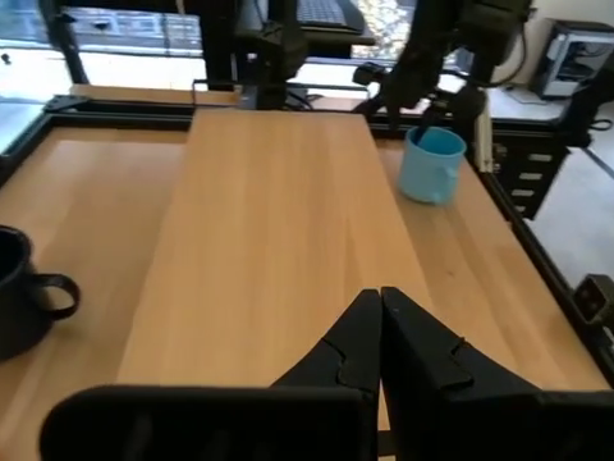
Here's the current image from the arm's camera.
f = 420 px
the point at column 343, row 91 distance from viewpoint: 0.95 m.
the point at column 471, row 243 distance from viewpoint: 0.56 m.
the point at column 129, row 282 distance from viewpoint: 0.48 m.
the point at column 571, row 28 distance from viewpoint: 3.00 m.
the point at column 522, row 323 distance from viewpoint: 0.46 m.
